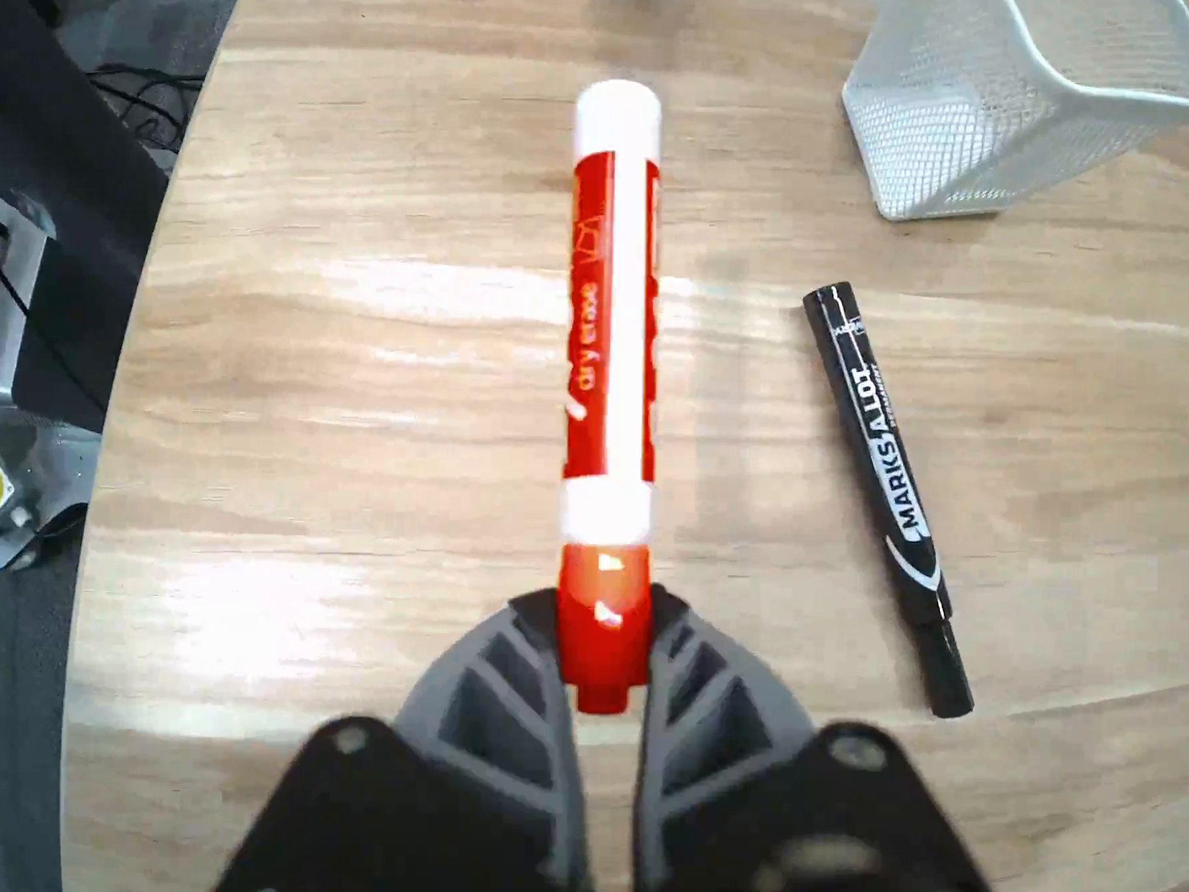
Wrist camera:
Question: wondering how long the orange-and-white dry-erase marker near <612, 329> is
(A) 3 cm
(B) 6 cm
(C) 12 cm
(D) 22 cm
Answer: (C)

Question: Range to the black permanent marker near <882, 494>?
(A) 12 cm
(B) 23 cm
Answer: (B)

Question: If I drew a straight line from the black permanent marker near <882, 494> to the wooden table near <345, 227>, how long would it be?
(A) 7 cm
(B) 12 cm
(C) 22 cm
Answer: (C)

